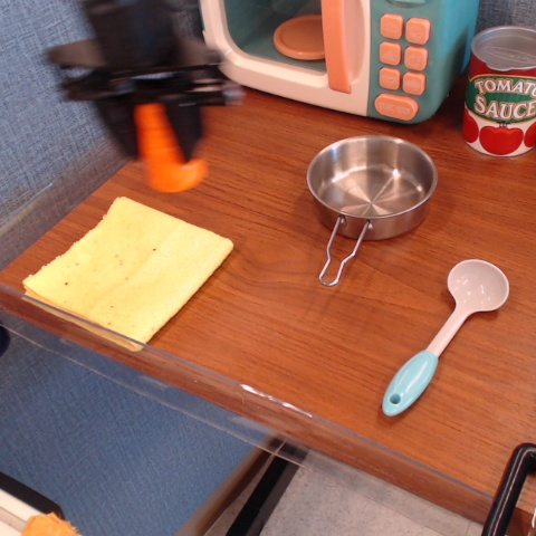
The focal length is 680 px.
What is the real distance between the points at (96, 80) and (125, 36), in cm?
4.5
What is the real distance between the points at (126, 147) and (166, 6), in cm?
8.5
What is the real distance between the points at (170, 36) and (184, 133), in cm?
5.1
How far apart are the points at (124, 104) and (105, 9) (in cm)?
6.2
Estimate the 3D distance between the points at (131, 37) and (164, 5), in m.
0.030
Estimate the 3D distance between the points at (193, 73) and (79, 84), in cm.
6.7
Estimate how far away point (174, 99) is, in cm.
35.4
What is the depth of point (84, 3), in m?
0.321
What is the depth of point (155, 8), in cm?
33.9
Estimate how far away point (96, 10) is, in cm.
32.2
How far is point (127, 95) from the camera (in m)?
0.370
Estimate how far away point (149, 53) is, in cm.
33.8
